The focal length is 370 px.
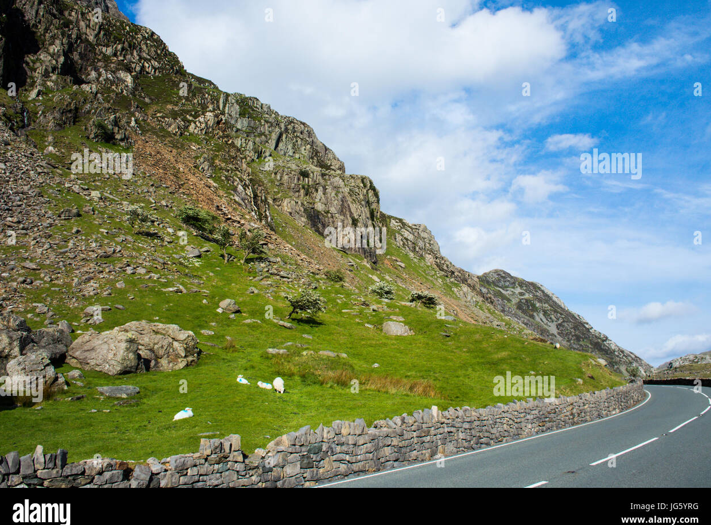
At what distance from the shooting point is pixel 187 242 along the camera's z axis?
55436 millimetres

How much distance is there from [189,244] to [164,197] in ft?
41.4

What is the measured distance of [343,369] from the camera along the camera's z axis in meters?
30.8

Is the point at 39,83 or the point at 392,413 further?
the point at 39,83

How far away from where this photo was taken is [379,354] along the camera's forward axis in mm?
40049

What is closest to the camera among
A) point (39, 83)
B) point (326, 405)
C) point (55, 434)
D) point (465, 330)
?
point (55, 434)

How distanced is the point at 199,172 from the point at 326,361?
6003cm

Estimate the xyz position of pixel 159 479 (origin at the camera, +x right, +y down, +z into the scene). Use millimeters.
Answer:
(-5779, 6386, 10820)

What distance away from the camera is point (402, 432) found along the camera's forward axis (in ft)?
56.9

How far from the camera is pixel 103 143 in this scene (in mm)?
63761

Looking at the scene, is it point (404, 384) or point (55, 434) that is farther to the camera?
point (404, 384)

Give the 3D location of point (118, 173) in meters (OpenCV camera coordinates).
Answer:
(-38.85, -14.59, 60.65)

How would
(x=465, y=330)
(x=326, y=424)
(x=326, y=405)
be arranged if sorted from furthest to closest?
(x=465, y=330) → (x=326, y=405) → (x=326, y=424)

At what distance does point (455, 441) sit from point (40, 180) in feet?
190

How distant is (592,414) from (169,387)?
33132 mm

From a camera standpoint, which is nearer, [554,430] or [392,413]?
[392,413]

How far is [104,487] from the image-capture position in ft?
32.3

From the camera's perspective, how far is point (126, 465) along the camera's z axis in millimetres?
10512

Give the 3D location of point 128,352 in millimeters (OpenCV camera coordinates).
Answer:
(-14800, 5900, 24006)

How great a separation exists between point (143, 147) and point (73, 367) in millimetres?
59823

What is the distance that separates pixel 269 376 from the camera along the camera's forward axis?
1093 inches

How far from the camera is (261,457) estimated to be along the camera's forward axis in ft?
42.5

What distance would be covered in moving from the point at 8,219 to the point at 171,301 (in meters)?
19.6
